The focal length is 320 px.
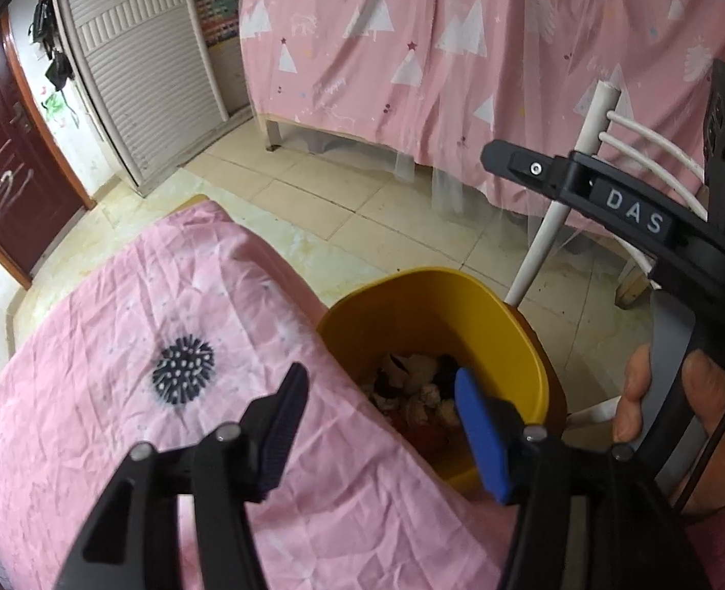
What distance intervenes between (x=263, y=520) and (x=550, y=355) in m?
1.024

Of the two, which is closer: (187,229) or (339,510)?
(339,510)

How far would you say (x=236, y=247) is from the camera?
22.6cm

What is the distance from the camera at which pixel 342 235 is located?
1.235 meters

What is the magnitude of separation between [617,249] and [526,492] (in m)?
1.162

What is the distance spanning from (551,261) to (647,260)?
904 mm

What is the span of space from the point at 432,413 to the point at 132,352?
15.60 inches

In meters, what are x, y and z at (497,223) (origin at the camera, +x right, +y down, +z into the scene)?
(0.510, -0.276, 1.101)

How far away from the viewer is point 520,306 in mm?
1006

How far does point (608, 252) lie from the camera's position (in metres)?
1.004

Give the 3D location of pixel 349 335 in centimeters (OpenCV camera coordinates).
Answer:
(-1.5, 4.6, 36.3)

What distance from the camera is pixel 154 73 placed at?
45.56 inches

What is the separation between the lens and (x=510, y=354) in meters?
0.319

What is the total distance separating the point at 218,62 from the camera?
1475 mm

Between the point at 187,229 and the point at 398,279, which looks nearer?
the point at 187,229

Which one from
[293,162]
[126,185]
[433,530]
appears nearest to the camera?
[433,530]

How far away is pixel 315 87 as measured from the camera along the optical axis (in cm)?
112.3

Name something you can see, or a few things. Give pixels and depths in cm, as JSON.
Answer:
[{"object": "yellow bin", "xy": [499, 327], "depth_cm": 32.7}, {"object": "pink tree-print curtain", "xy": [479, 50], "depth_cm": 71.4}, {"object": "black spiky ball", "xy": [183, 370], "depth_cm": 18.0}, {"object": "pink-covered table", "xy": [120, 332], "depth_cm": 19.8}]
